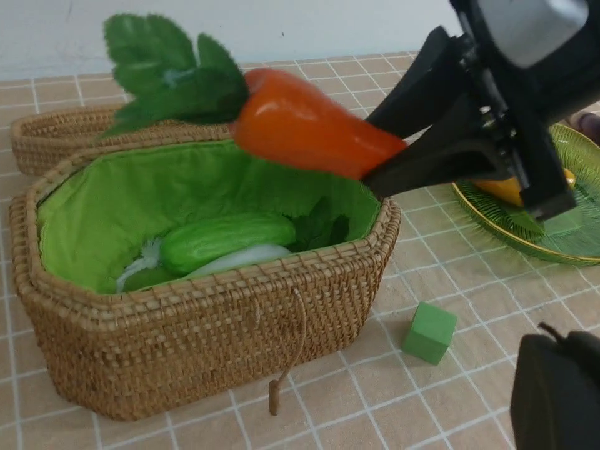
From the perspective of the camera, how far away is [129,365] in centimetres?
36.3

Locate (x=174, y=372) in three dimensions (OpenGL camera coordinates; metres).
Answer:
(-0.085, -0.099, -0.387)

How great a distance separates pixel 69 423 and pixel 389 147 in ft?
0.981

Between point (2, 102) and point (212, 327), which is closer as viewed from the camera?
point (212, 327)

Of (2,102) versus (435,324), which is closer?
(435,324)

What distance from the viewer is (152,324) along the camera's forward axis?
0.349 metres

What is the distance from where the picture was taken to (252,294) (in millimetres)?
363

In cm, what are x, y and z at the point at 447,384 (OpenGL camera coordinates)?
(12.4, -13.4, -46.7)

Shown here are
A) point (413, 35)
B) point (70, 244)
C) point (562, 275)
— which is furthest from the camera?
point (413, 35)

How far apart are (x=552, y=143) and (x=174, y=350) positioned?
25.8 cm

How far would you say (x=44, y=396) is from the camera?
0.422 m

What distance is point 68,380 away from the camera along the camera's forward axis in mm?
380

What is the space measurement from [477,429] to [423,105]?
0.931 feet

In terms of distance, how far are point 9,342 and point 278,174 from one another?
24.7 centimetres

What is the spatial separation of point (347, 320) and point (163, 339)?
143 mm

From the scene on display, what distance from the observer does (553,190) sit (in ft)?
0.768

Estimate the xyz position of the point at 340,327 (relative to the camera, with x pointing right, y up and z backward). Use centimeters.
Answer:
(3.1, -8.0, -43.8)

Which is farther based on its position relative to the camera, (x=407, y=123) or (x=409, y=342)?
(x=409, y=342)

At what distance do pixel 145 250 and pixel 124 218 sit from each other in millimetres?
30

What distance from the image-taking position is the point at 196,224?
0.475m

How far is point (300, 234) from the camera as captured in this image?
1.651 feet

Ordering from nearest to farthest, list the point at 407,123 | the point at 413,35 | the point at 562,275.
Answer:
the point at 407,123, the point at 562,275, the point at 413,35

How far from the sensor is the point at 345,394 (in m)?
0.454
